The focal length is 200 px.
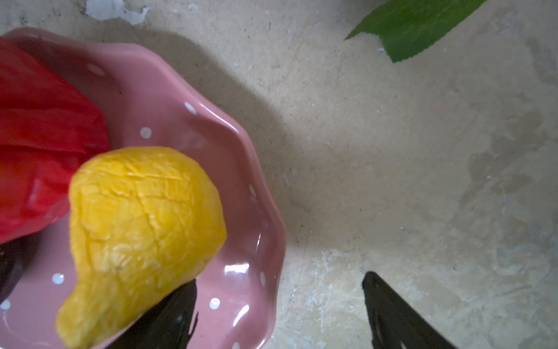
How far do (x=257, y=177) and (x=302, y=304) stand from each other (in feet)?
0.302

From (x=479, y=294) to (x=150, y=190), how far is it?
21.6cm

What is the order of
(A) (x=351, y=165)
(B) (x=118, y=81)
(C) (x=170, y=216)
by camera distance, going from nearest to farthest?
(C) (x=170, y=216) → (B) (x=118, y=81) → (A) (x=351, y=165)

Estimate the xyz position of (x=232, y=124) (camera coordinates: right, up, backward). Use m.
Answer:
(-0.021, 0.021, -0.091)

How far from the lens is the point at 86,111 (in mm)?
79

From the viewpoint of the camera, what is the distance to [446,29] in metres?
0.115

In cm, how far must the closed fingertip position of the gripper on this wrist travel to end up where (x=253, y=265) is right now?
2.3

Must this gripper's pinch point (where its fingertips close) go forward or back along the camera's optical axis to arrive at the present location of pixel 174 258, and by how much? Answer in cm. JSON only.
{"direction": "back", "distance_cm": 3.0}

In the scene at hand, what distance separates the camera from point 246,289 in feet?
0.379

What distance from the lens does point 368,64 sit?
0.384 ft

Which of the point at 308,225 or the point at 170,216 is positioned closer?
the point at 170,216

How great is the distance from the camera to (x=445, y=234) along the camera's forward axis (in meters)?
0.134

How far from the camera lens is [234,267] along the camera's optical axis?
114mm

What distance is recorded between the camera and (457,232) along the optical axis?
0.440ft

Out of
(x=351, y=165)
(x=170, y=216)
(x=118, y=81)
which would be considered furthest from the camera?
(x=351, y=165)

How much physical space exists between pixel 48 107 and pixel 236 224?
8.6 centimetres

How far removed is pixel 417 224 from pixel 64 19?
23.4 cm

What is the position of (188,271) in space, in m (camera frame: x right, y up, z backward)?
(-0.031, -0.032, -0.069)

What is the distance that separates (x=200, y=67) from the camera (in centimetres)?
11.1

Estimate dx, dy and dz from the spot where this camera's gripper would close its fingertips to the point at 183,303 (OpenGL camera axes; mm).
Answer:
(-41, -1, 11)

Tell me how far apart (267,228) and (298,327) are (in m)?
0.079

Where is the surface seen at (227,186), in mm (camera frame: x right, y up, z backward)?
(-28, -6, -109)

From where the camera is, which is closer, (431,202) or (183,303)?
(183,303)

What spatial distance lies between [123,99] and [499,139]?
0.228 m

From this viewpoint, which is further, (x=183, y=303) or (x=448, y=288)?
(x=448, y=288)

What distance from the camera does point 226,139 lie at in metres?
0.098

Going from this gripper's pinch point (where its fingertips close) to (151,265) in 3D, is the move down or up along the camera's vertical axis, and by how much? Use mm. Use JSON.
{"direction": "up", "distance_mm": 24}
